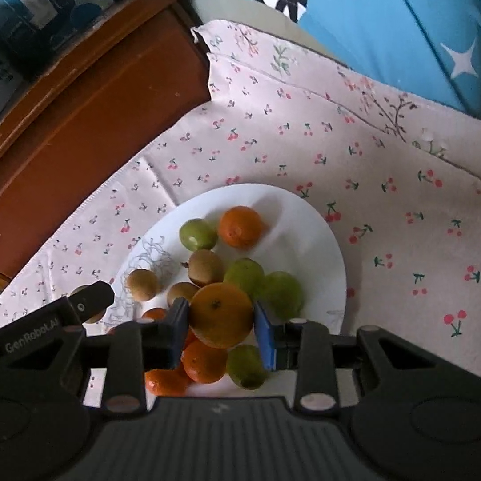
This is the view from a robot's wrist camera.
Would the brown fruit seen at (220,310) need a longer hook than the kiwi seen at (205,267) to pull it in to the camera? no
Which of the brown fruit seen at (220,310) or the orange seen at (242,227) would a wiper moving upward from the image's bottom border reach sooner? the brown fruit
Is it correct to say that the brown fruit seen at (220,310) sits nearer to the camera than the kiwi? yes
